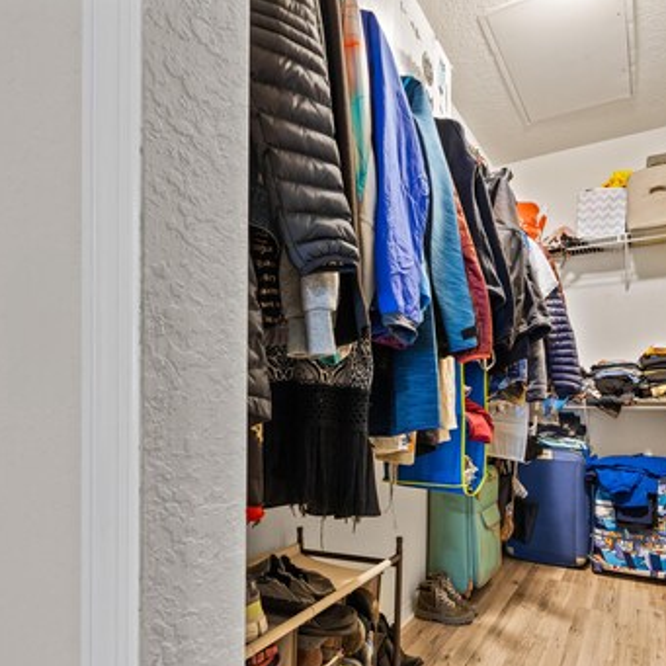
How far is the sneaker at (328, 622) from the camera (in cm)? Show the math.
Edge pixels: (304, 625), (360, 624)
Actual span across the line of sight ≈ 12.7 cm
Span in pixels = √((360 - 304)² + (625 - 624)²) = 56 px
Focal length ≈ 490 px
Depth = focal length · actual span / span in pixels = 490 · 12.7 / 56 = 111.1 cm
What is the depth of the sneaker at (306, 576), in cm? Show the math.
Edge pixels: (282, 555), (330, 594)
Actual span across the line of sight ≈ 13.9 cm
Span in pixels = √((330 - 282)² + (594 - 555)²) = 62 px
Depth = focal length · actual span / span in pixels = 490 · 13.9 / 62 = 109.9 cm
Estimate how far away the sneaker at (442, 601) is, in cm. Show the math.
Edge pixels: (415, 611), (476, 611)
Actual span across the line of sight ≈ 26.5 cm
Span in pixels = 476 - 415 = 61 px
Depth = focal length · actual span / span in pixels = 490 · 26.5 / 61 = 212.9 cm
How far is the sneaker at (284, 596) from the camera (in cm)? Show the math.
Edge pixels: (257, 580), (311, 605)
Actual span across the line of sight ≈ 11.9 cm
Span in pixels = √((311 - 257)² + (605 - 580)²) = 60 px
Depth = focal length · actual span / span in pixels = 490 · 11.9 / 60 = 97.2 cm
